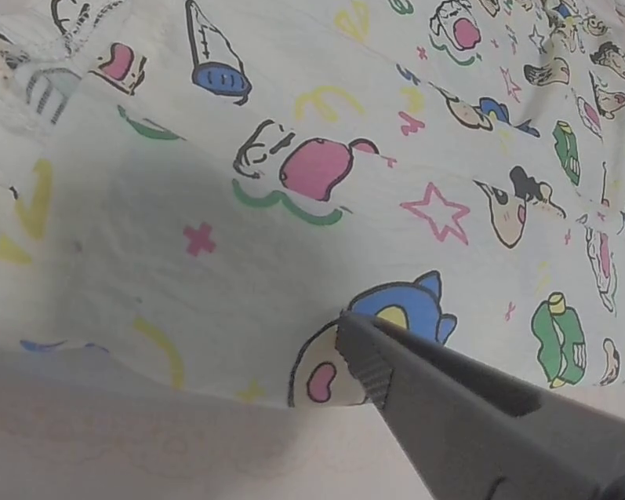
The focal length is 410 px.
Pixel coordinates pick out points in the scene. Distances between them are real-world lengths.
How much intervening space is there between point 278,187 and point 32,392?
0.268 ft

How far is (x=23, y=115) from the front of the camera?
6.6cm

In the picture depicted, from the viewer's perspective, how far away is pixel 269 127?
12.3 cm

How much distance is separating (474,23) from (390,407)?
0.239 meters

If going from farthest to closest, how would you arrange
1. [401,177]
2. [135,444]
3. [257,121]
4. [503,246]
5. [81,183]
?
[503,246], [401,177], [257,121], [135,444], [81,183]

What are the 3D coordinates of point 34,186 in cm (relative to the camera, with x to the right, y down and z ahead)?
(-5.3, -1.0, 6.6)

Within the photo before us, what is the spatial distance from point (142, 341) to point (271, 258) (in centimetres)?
3.6

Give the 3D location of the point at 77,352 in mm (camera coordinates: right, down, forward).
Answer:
(-54, 28, 90)

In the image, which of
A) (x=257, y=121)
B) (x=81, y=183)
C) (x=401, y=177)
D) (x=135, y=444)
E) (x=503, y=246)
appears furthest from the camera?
(x=503, y=246)

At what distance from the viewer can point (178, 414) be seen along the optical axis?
0.103 metres

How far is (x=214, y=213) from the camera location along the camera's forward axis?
0.093m

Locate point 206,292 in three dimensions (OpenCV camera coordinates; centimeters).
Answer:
(-2.3, 1.0, 9.1)

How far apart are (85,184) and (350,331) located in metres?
0.070

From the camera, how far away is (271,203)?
0.104m

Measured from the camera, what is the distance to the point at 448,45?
0.696 feet

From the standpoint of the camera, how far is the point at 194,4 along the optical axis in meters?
0.110

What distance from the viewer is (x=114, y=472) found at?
9.2cm

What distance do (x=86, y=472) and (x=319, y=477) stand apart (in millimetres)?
68

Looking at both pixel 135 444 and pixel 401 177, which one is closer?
pixel 135 444

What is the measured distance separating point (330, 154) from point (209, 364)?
0.244 ft

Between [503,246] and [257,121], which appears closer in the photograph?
[257,121]

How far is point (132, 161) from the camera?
0.081 meters

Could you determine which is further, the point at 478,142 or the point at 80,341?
the point at 478,142
